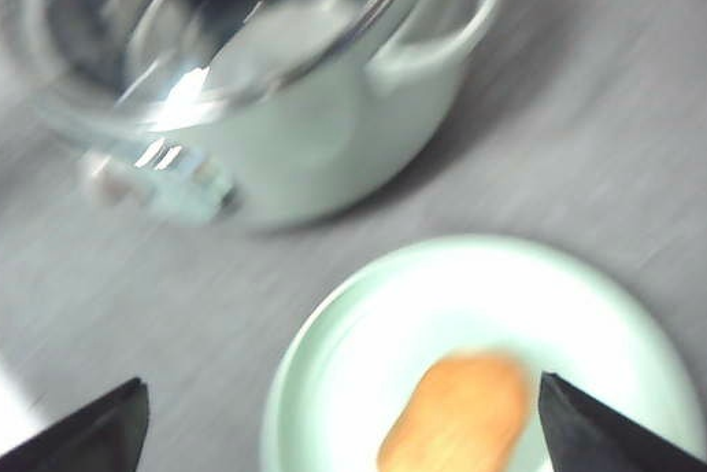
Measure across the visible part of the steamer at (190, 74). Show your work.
Physical size ≈ 22.9 cm
Edges: (22, 74), (463, 74)
Size in the image = 463 - 22 = 441 px
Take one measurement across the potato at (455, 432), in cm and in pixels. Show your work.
Physical size ≈ 5.1 cm
Edges: (407, 402), (510, 466)
Size in the image = sqrt((510 - 407)^2 + (466 - 402)^2) = 121 px
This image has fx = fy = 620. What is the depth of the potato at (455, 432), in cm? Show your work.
Depth = focal length * physical size / size in the image = 620 * 5.1 / 121 = 26.1 cm
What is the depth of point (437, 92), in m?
0.326
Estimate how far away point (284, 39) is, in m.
0.419
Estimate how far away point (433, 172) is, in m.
0.381
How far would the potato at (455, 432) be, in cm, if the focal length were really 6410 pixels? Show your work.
Depth = focal length * physical size / size in the image = 6410 * 5.1 / 121 = 270.2 cm
